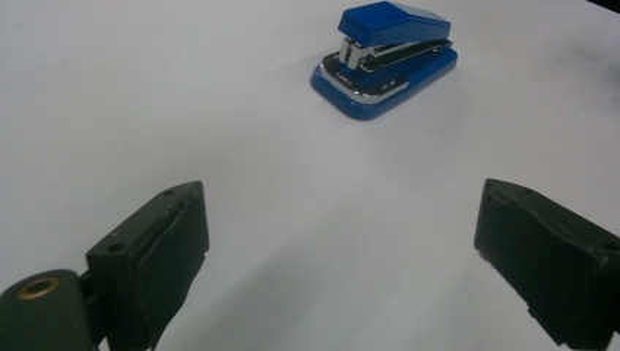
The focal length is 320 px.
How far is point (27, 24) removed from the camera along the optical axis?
226 mm

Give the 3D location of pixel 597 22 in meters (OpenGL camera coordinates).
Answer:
(0.362, 0.193, -0.398)

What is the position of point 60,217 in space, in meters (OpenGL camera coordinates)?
(-0.113, -0.019, -0.143)

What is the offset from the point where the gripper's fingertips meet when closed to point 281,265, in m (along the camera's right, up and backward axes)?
(-0.023, -0.033, -0.031)

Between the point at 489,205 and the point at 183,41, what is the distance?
240 millimetres

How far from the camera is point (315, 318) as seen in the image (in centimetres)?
13.3

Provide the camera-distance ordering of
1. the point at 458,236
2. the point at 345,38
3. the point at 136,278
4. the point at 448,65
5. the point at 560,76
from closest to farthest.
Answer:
the point at 136,278 → the point at 458,236 → the point at 345,38 → the point at 448,65 → the point at 560,76

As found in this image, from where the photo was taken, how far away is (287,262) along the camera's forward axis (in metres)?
0.146

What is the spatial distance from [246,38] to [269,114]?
3.63 inches

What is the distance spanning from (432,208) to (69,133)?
0.204 meters

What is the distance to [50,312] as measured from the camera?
5.3cm

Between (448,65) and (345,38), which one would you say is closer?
(345,38)

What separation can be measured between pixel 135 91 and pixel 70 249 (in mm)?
108

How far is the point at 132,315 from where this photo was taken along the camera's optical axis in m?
0.063

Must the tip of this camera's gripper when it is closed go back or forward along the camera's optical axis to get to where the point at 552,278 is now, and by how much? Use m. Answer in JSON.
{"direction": "back", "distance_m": 0.045}

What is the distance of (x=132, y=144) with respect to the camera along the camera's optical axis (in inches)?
6.86

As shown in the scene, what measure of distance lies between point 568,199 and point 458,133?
0.253 feet

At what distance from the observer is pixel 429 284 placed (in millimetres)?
149

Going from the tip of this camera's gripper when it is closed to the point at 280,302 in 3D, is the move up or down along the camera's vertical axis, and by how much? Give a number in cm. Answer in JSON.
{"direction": "down", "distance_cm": 4.6}

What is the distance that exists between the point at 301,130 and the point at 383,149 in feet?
0.174

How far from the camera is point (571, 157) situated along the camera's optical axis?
22.5cm

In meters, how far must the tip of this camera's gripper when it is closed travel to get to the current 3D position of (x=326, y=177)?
0.067

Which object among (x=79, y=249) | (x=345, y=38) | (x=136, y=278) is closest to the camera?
(x=136, y=278)

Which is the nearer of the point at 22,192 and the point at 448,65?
the point at 22,192

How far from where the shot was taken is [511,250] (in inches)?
3.13

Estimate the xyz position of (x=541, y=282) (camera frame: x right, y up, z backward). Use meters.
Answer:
(0.052, -0.024, -0.071)

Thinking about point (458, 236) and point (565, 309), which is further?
point (458, 236)
